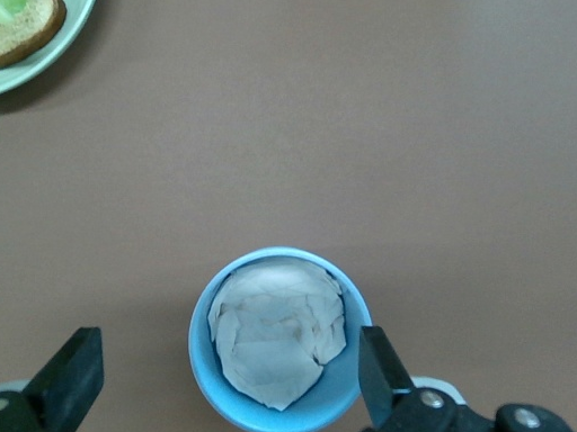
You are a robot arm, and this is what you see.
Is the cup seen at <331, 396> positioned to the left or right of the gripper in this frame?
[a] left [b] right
b
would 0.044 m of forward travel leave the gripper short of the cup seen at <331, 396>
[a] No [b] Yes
a
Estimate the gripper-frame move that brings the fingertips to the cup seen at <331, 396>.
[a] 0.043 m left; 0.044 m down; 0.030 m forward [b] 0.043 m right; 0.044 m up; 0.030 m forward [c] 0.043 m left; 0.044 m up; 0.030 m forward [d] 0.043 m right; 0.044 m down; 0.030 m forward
d
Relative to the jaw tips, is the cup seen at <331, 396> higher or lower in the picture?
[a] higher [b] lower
b
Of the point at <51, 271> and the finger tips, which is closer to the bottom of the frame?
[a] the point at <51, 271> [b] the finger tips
b
